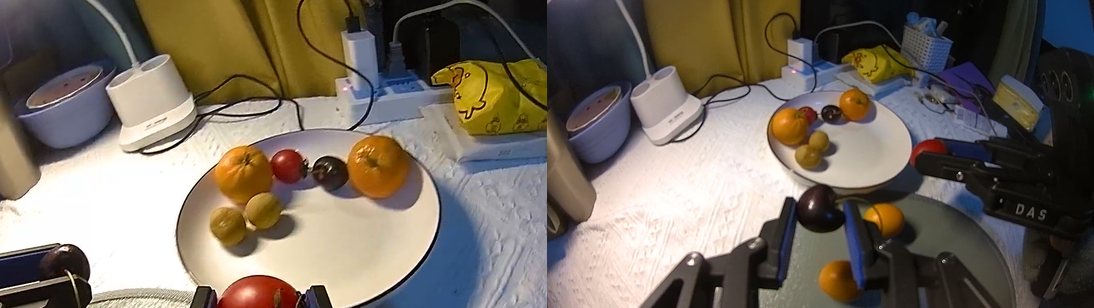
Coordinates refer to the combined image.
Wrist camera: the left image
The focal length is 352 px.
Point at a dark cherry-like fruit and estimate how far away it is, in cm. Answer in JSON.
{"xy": [330, 172], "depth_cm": 25.4}
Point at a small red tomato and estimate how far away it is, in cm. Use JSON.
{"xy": [287, 165], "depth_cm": 27.0}
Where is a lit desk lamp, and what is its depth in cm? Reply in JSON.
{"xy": [151, 115], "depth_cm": 41.6}
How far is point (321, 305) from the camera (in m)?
0.104
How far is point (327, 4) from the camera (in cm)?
31.9
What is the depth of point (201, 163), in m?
0.347
